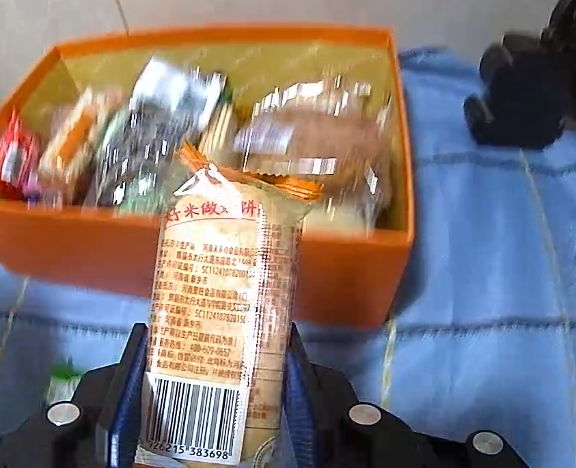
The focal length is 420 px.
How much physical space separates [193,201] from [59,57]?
37.2 centimetres

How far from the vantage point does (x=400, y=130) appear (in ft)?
0.835

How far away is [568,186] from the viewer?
0.354 m

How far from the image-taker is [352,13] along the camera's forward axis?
38.8cm

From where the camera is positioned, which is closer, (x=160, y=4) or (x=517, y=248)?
(x=517, y=248)

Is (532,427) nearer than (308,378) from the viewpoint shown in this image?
No

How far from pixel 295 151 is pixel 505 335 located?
209 millimetres

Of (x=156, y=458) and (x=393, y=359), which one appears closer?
(x=156, y=458)

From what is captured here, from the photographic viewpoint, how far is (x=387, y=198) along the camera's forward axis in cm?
23.1

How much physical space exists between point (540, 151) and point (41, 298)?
0.509 m

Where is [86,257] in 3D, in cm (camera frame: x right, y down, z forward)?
(-13.7, 1.6, 26.5)

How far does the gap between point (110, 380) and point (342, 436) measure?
0.051 meters

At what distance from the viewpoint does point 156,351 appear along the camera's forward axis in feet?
0.310

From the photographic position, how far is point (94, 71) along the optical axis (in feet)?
1.250

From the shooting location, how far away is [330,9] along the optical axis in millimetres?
387

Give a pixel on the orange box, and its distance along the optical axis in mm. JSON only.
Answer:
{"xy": [94, 251], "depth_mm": 253}

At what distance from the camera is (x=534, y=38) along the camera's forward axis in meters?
0.310

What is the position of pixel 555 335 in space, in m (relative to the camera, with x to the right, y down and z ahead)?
(0.214, 0.078, 0.278)
